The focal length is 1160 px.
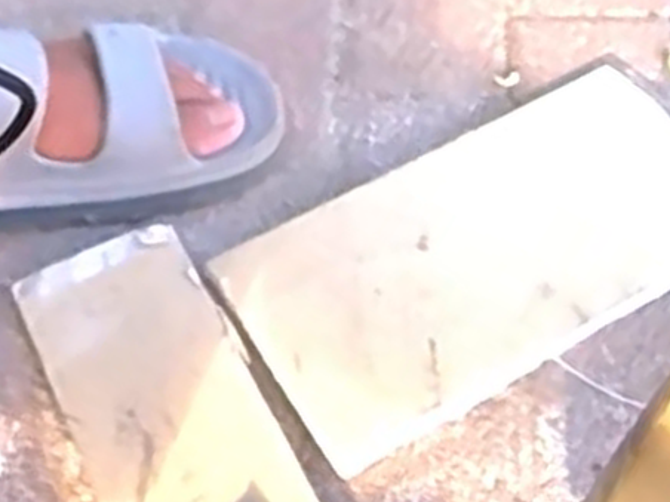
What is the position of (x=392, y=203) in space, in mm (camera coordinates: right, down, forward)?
(30, -25, 601)

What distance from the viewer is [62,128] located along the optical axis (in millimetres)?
586

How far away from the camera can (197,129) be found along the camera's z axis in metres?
0.607

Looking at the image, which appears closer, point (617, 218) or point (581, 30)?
point (617, 218)

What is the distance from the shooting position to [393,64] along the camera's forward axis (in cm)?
68.0

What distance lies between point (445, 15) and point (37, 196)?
26.5 centimetres

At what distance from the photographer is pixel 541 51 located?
0.671 m

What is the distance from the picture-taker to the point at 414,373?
53.5 centimetres

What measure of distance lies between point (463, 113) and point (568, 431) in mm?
207

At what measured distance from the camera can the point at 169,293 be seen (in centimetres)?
57.2

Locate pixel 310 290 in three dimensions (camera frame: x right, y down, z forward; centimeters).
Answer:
(-1.2, 2.0, 57.0)

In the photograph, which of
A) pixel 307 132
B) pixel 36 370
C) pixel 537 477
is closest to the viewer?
pixel 537 477

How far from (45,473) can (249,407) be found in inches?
3.77

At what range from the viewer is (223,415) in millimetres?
532

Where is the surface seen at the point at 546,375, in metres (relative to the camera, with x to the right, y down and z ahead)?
(0.099, 0.059, 0.540)

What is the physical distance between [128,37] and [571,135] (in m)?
0.244

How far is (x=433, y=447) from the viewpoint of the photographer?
0.523 meters

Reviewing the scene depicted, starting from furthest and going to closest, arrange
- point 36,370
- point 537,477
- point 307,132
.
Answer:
point 307,132, point 36,370, point 537,477

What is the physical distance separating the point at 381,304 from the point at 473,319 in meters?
0.046

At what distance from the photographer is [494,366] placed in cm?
53.4

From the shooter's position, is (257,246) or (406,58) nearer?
(257,246)

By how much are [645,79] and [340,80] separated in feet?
0.576
